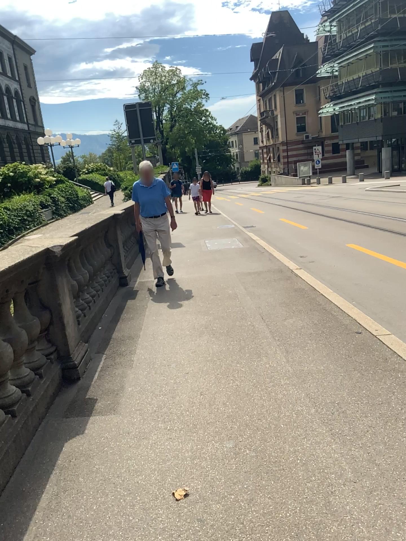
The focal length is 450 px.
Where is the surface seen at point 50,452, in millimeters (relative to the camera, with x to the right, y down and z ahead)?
(-834, 1035, 2488)

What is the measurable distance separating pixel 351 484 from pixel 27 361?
2.01 metres

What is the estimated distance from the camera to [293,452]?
234 centimetres

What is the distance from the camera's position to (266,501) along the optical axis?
2016 mm

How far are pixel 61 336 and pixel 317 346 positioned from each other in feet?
6.67

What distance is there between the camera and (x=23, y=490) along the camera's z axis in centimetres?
219

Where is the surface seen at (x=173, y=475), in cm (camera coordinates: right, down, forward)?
(-14, 104, 222)

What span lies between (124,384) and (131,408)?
1.19 feet

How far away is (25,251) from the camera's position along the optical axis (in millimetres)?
2873

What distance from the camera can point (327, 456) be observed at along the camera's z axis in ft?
7.50

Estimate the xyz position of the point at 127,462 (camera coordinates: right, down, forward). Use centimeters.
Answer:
(-39, 103, 235)

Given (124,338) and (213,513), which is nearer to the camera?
(213,513)

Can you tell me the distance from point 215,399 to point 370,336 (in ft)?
5.07

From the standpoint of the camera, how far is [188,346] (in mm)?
3902

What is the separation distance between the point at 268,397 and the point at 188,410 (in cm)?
53

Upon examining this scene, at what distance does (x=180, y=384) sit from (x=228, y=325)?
1.24m

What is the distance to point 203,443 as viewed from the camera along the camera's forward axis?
248 centimetres

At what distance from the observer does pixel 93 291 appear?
4.90 m

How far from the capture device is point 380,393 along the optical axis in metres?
2.84
